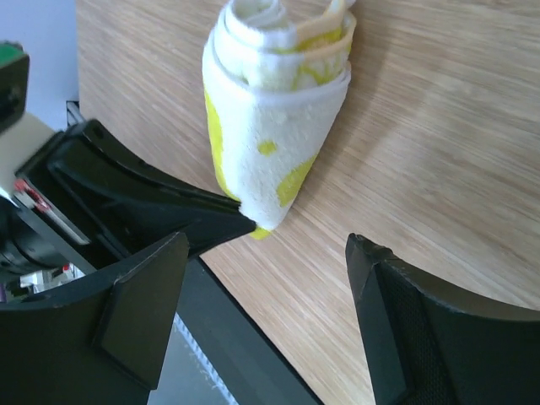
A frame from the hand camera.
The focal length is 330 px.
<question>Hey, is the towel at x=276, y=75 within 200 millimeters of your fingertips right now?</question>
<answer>yes</answer>
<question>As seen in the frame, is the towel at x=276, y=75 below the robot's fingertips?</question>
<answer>no</answer>
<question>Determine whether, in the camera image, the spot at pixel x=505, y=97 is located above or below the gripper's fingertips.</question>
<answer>above</answer>
